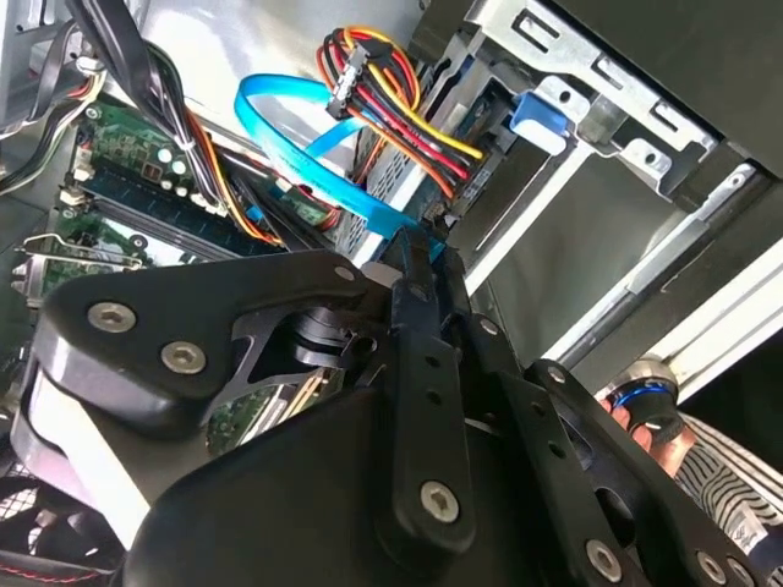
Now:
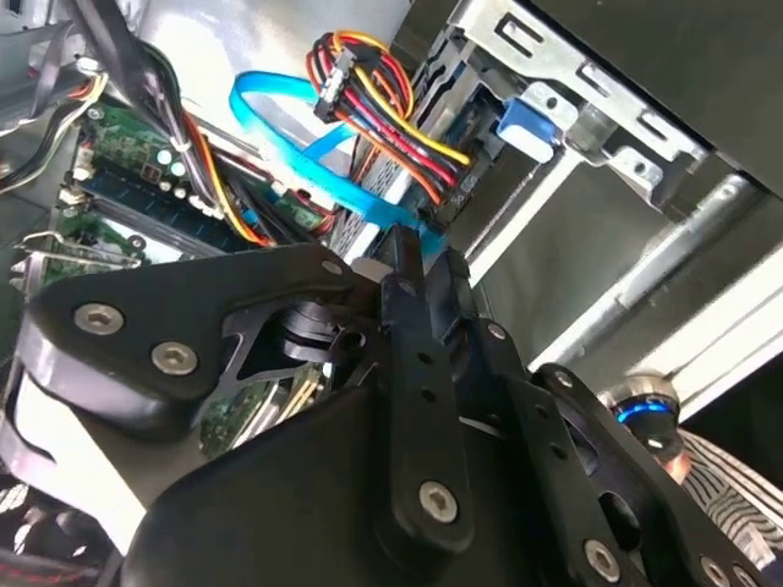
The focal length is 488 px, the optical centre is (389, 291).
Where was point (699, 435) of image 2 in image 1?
[694, 417]
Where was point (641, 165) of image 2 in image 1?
[651, 155]
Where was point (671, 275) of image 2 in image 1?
[681, 262]
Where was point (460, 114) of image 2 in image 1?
[472, 108]
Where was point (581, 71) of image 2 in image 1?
[596, 65]
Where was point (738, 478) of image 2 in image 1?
[732, 458]
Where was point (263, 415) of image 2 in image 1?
[271, 411]
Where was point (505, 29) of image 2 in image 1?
[522, 25]
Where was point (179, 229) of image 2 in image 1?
[181, 227]
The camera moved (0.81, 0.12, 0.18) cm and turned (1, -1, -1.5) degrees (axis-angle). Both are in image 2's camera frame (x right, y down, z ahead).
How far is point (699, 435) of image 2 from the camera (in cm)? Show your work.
Same point in image 1: (694, 417)
Lens distortion: small
Without the rotation = (694, 417) rotated by (-1, 1, 1.5) degrees = (704, 436)
Disparity in x = 704 − 699 = 5 px, too small to triangulate
Depth ≈ 72.1 cm
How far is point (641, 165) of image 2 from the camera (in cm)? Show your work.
Same point in image 1: (651, 155)
Lens distortion: small
Without the rotation = (651, 155) rotated by (-1, 1, 1.5) degrees = (664, 170)
Disparity in x = 664 − 641 = 23 px
Pixels from centre = 664 − 389 = 275 px
Depth = (focal length × move right − pixels from centre × move ahead) ÷ disparity = (488 × 0.81 − 275 × 0.18) ÷ 23 = (395.28 − 49.5) ÷ 23 = 345.78 ÷ 23 = 15.0 cm
